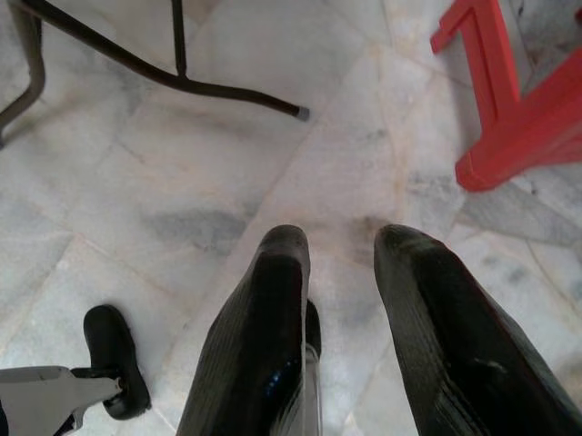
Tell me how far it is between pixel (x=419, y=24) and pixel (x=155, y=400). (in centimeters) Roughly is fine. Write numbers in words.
Eighty-eight centimetres

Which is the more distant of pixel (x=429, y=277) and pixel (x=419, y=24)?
Pixel (x=419, y=24)

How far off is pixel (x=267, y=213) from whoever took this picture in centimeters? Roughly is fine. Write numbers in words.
Sixty-eight centimetres

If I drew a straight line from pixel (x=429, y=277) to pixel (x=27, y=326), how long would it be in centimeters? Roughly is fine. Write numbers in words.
Eighty centimetres

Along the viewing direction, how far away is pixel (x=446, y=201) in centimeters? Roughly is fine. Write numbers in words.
Sixty-eight centimetres

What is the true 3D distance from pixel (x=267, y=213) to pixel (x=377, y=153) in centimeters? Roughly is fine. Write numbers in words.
Twenty-four centimetres

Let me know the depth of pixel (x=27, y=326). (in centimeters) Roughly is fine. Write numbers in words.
Sixty-six centimetres

